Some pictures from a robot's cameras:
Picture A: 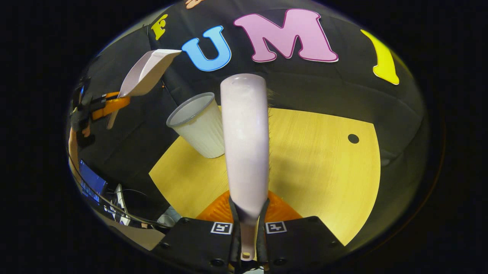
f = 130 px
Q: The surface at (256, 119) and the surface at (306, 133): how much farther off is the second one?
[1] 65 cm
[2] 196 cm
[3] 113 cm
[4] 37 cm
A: 4
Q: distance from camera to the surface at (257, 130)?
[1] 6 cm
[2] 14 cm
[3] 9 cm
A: 3
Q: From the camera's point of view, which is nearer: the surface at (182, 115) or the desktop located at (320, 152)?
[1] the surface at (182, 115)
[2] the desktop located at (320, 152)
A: 2
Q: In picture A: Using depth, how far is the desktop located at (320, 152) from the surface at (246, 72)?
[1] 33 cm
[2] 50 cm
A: 2
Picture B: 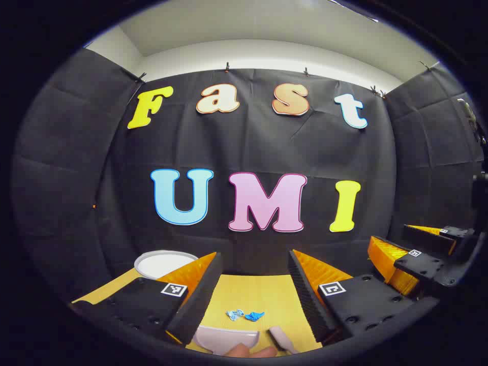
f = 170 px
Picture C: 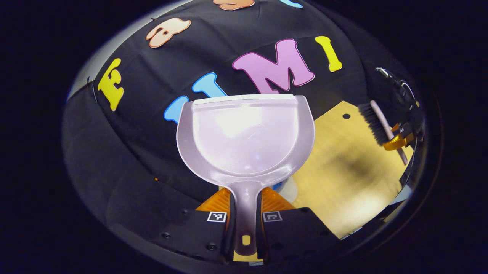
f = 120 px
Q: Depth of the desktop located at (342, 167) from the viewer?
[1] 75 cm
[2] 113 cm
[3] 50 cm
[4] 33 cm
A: 4
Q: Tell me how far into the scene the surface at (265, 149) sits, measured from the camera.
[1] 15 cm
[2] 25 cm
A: 1
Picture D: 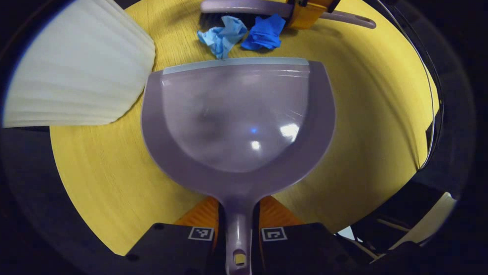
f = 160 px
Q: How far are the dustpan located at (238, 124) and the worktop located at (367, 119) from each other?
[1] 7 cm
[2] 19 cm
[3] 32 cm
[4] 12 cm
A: 2
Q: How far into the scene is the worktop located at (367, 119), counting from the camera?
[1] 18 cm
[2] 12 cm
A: 1
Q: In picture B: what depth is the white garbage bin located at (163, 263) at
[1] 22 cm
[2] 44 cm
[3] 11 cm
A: 2
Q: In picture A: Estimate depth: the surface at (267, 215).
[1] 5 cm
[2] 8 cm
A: 2
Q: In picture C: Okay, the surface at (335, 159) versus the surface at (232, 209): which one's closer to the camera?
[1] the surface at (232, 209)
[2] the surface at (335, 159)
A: 1
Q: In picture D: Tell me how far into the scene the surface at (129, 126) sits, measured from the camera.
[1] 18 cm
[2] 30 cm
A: 1
